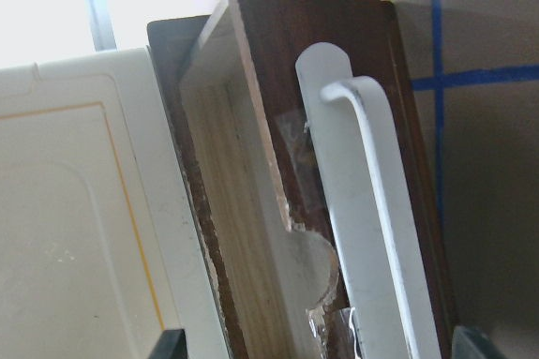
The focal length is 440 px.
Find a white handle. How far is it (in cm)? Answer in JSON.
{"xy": [361, 225], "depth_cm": 20.6}
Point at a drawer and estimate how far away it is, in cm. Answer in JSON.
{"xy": [224, 65], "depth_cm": 32.0}
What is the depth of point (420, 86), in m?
0.364
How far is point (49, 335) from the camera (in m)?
0.281
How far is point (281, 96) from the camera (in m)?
0.195
